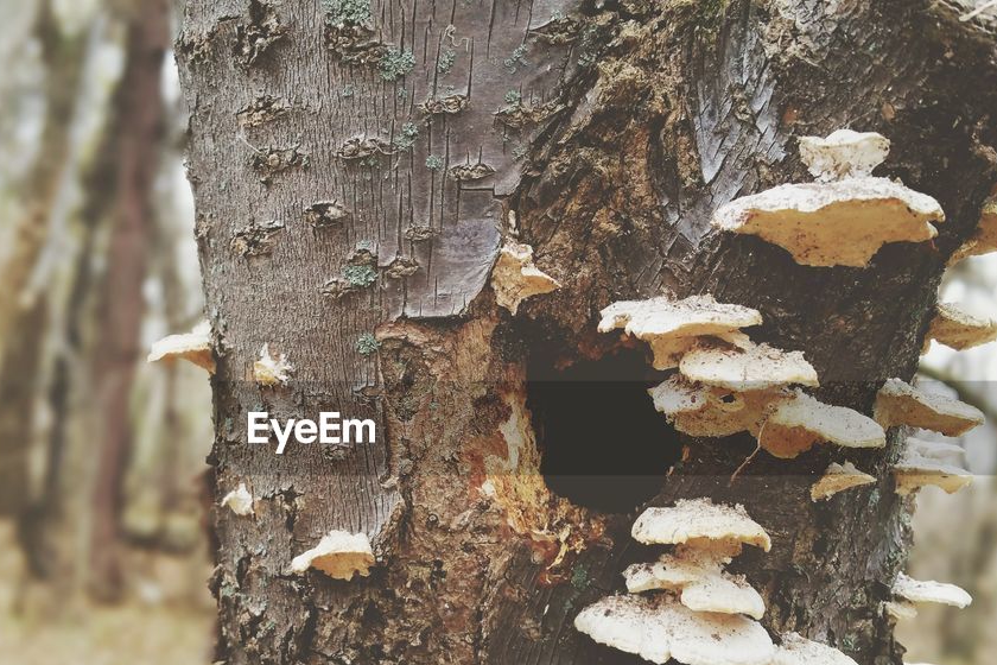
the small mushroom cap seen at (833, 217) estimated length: 7.8 cm
